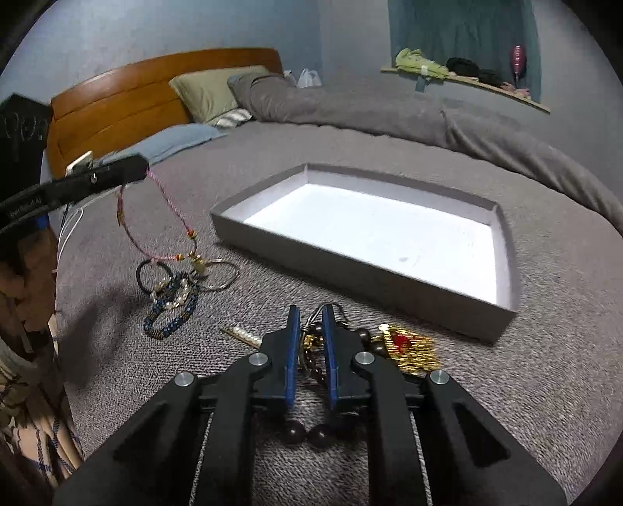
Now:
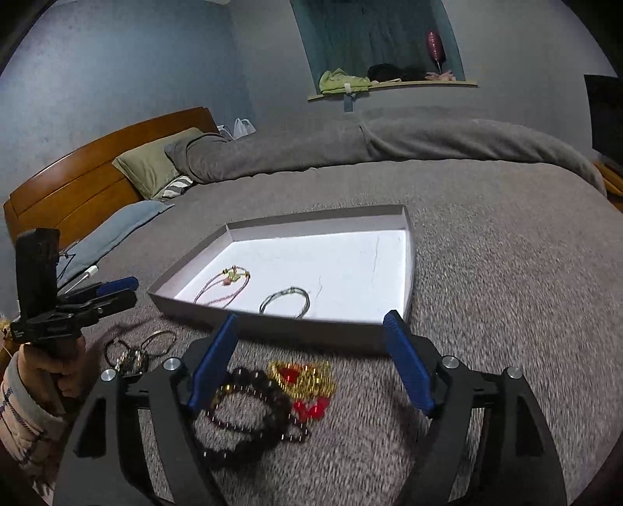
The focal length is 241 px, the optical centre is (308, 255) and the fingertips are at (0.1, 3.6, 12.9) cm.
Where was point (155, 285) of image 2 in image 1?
[221, 206]
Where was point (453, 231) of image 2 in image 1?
[528, 243]
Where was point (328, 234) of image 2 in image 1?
[412, 204]
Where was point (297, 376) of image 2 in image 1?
[411, 345]
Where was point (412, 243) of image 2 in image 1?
[506, 242]
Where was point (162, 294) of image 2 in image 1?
[230, 216]
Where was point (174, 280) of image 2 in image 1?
[244, 205]
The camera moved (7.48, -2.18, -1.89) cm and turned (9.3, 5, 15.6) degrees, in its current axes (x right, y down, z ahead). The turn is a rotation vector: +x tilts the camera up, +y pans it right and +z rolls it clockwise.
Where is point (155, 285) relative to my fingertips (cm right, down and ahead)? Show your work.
Match in image 1: (221, 206)
Lens distortion: too large to triangulate
Depth by eye ≈ 26.4 cm
Right of the camera ≈ -19.9 cm
Down from the camera ≈ 4.0 cm
From the fingertips = (right, down, depth) - fingertips = (-19.9, 4.0, 26.4) - (0.1, 3.6, 12.9) = (-20.0, 0.4, 13.5) cm
Between the fingers? no
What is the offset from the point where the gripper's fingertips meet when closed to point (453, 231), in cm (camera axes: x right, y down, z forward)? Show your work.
Match in image 1: (528, 243)
Lens distortion: too large to triangulate
Depth by eye ≈ 26.1 cm
Right of the camera ≈ 18.2 cm
Down from the camera ≈ -3.0 cm
From the fingertips = (right, down, depth) - fingertips = (18.2, -3.0, 26.1) - (0.1, 3.6, 12.9) = (18.1, -6.6, 13.2) cm
Between the fingers? no
